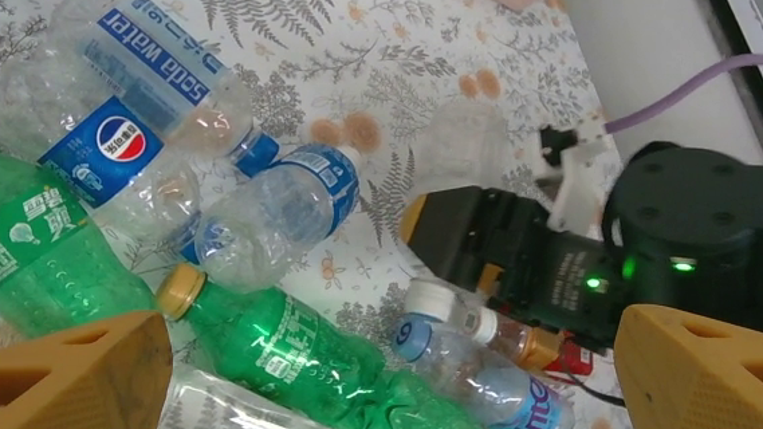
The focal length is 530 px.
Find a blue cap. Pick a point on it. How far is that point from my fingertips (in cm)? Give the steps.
Where the fingertips would meet: pixel (392, 334), depth ~ 9.3 cm
Blue cap: pixel (412, 335), depth ~ 40.7 cm
Ahead = object depth - fingertip depth = 40.7 - 9.3 = 31.4 cm
Right of the fingertips ~ 2.2 cm
Down from the fingertips ~ 11.8 cm
Distance = sqrt(ahead**2 + right**2 + down**2) = sqrt(31.4**2 + 2.2**2 + 11.8**2) = 33.6 cm
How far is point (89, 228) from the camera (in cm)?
28.1
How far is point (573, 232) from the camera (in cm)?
32.0
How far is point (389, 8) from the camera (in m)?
0.570
